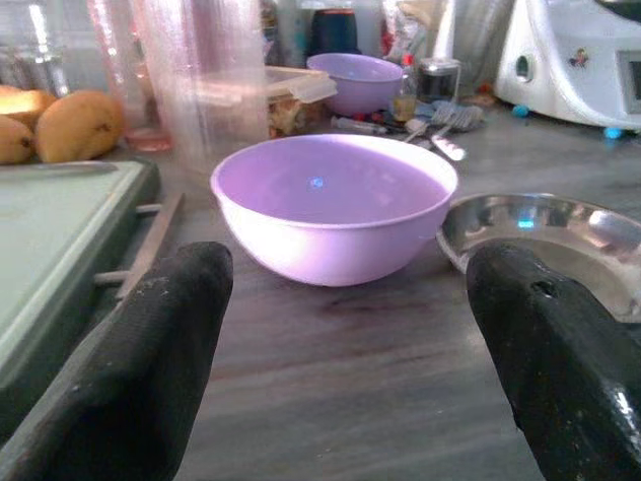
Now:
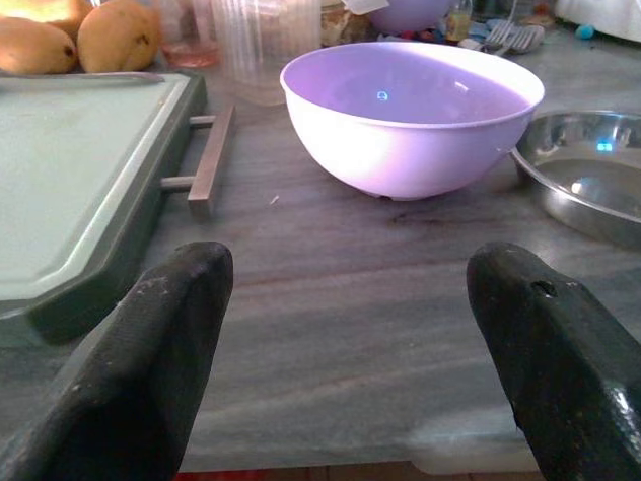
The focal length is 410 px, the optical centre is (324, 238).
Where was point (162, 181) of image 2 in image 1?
[95, 276]
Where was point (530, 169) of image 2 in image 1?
[452, 255]
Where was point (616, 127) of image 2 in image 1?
[535, 207]
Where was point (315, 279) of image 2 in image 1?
[240, 378]
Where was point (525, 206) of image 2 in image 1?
[453, 288]
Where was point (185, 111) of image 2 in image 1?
[132, 200]
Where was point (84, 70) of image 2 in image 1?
[40, 160]
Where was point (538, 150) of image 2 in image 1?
[466, 232]
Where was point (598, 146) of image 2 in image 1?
[521, 226]
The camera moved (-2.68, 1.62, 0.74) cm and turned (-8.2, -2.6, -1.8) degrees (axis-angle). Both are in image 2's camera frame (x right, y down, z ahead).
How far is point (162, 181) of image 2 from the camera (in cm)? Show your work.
In image 1: (95, 276)
Lens distortion: small
With the camera's turn undone = (95, 276) rotated by (8.2, 2.6, 1.8) degrees = (119, 210)
Shift in x = 119 - 162 = -43 px
Pixels from centre = 119 - 324 = -205 px
Depth = (focal length * move right - pixels from centre * move ahead) / shift = (410 * (-2.68) - (-205) * 0.74) / (-43) = (-1098.8 - (-151.7)) / (-43) = -947.1 / (-43) = 22.0 cm
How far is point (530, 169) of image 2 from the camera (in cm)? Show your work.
In image 1: (452, 255)
Lens distortion: small
With the camera's turn undone = (452, 255) rotated by (8.2, 2.6, 1.8) degrees = (474, 200)
Shift in x = 474 - 530 = -56 px
Pixels from centre = 474 - 324 = 150 px
Depth = (focal length * move right - pixels from centre * move ahead) / shift = (410 * (-2.68) - 150 * 0.74) / (-56) = (-1098.8 - 111) / (-56) = -1209.8 / (-56) = 21.6 cm
